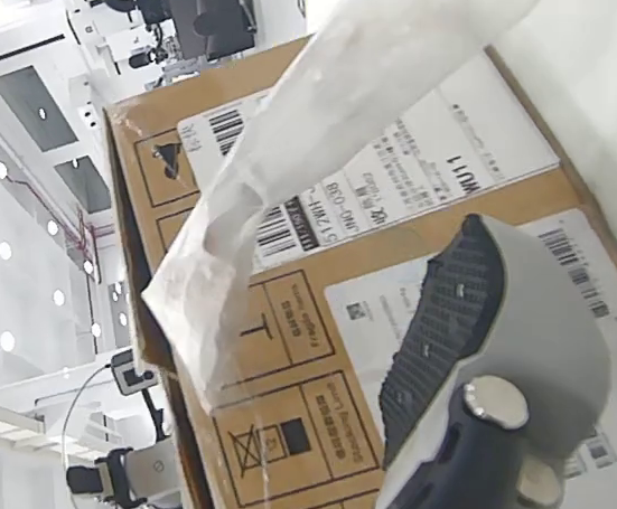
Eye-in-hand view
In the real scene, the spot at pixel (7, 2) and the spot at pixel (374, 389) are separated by 7.24 m, point to point.
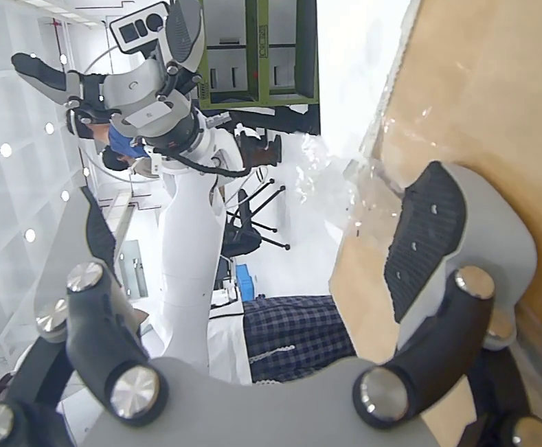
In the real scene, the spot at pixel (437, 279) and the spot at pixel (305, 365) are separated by 0.72 m, point to point.
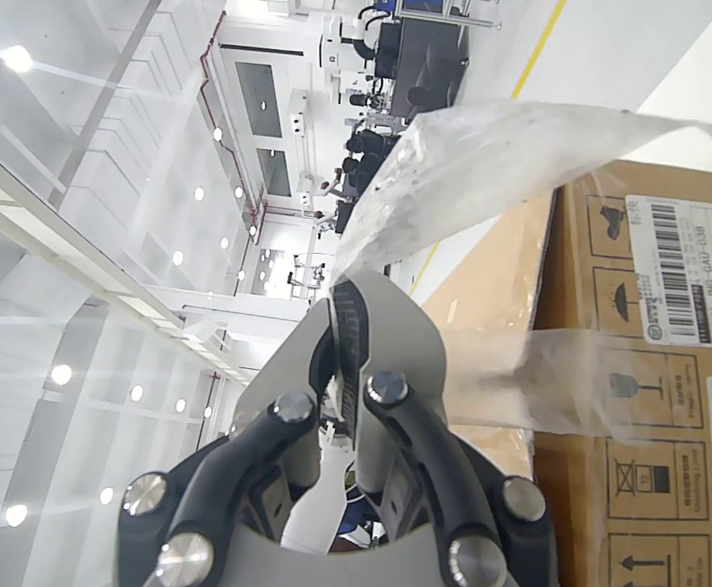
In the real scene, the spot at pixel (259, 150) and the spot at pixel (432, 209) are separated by 7.74 m, point to point.
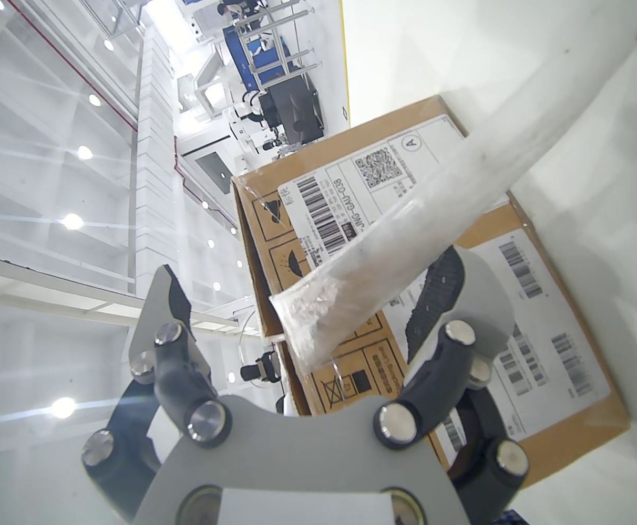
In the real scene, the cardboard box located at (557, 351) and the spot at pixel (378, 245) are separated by 0.12 m, point to point.
